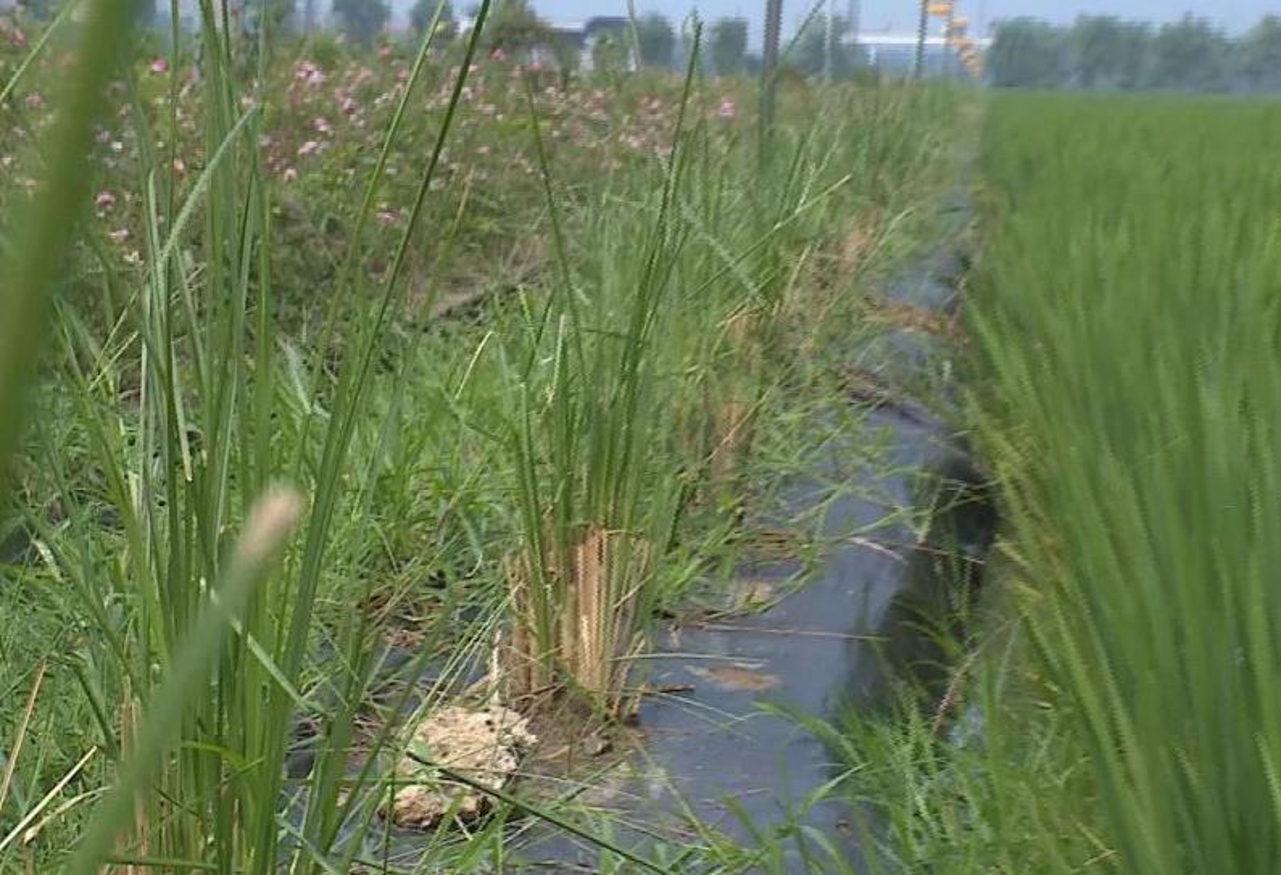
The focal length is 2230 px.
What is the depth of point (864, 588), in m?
2.489
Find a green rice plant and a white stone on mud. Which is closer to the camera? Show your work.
Green rice plant: pixel (592, 453), depth ≈ 215.7 cm
White stone on mud: pixel (461, 754), depth ≈ 191.3 cm
Depths: 191.3 < 215.7
Closer: white stone on mud
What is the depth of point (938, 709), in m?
2.086
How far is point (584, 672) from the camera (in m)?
2.120
